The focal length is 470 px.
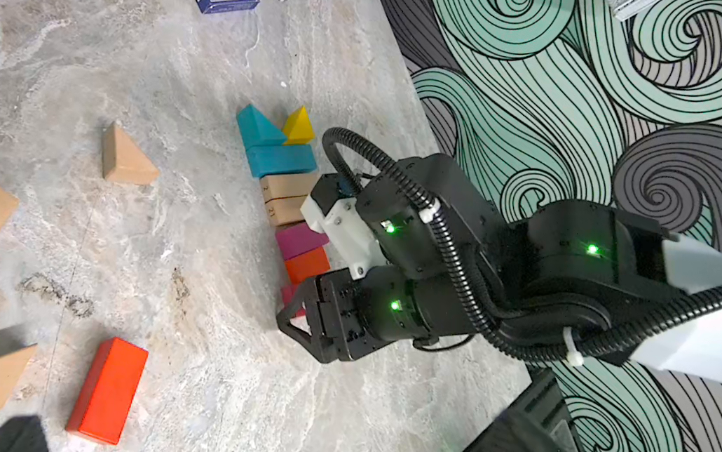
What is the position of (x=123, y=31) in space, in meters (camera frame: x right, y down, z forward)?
(-0.232, -0.178, 0.410)

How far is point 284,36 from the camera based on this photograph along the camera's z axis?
59.4 cm

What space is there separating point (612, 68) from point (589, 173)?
140 mm

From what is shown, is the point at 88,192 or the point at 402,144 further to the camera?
the point at 402,144

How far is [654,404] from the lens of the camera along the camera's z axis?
0.775m

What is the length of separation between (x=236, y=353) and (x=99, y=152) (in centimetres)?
20.4

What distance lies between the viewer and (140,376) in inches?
12.74

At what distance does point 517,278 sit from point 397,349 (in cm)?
28.2

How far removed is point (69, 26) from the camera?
1.209 feet

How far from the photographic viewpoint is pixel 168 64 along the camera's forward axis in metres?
0.442

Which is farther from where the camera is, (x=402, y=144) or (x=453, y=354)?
(x=402, y=144)

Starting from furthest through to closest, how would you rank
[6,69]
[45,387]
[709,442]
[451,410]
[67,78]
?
1. [709,442]
2. [451,410]
3. [67,78]
4. [6,69]
5. [45,387]

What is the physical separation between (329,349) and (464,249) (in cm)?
16.6

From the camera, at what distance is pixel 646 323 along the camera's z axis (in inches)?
11.76

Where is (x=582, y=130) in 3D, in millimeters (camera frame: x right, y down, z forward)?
(311, -136, 759)

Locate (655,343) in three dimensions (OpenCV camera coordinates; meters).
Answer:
(0.158, 0.058, 0.313)

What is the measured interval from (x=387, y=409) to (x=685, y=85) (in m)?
0.540

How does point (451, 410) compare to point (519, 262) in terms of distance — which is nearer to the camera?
point (519, 262)

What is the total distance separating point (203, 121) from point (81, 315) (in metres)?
0.214

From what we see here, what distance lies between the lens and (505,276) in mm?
324

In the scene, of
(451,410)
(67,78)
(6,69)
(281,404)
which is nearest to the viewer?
(6,69)

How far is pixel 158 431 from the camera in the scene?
35.2 centimetres

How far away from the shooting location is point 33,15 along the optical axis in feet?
1.138
